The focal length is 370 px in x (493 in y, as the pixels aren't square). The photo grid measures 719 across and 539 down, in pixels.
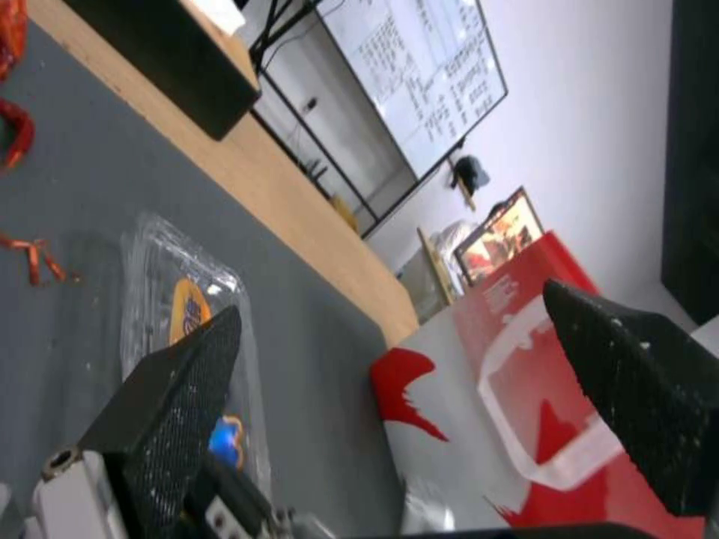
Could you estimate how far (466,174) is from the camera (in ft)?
11.150

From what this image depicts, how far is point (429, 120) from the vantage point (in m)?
3.002

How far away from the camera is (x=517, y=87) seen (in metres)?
3.071

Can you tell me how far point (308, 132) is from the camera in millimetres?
3053

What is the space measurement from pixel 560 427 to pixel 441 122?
115.44 inches

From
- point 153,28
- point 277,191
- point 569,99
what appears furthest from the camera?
point 569,99

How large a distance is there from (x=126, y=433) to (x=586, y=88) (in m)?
3.939

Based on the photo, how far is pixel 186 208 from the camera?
14.44 inches

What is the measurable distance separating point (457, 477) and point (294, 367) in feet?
0.672

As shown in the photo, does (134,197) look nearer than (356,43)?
Yes

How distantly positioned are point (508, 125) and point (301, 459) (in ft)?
11.187

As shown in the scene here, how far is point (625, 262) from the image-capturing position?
14.221 feet

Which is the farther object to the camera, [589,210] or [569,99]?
[589,210]

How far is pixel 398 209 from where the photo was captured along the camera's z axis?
3555 mm

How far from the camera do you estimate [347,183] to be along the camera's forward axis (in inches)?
135.33

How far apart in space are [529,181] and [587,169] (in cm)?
63.5

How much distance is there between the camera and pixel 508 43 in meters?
2.860

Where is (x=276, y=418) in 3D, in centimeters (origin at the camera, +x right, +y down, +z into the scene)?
(-7.5, 10.1, 33.8)

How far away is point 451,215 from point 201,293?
3.551m

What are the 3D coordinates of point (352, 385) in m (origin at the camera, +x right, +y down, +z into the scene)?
(-0.007, 0.113, 0.489)

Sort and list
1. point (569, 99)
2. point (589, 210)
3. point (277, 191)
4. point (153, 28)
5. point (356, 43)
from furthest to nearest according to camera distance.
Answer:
point (589, 210)
point (569, 99)
point (356, 43)
point (277, 191)
point (153, 28)

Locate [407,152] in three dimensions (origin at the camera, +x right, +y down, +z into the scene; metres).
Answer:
(0.423, -0.772, 3.126)

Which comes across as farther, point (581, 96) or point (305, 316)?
point (581, 96)
